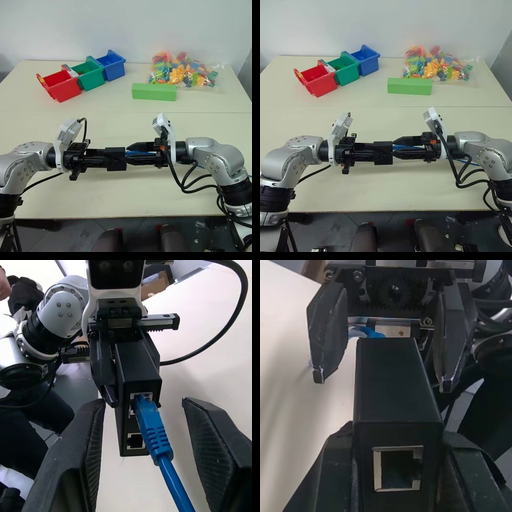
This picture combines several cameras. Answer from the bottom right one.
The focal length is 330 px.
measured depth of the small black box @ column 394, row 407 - 3.2 in
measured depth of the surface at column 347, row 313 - 7.0 in
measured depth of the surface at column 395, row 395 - 3.4 in
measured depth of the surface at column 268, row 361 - 13.8 in
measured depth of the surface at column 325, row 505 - 2.4 in
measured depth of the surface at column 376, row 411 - 3.1 in
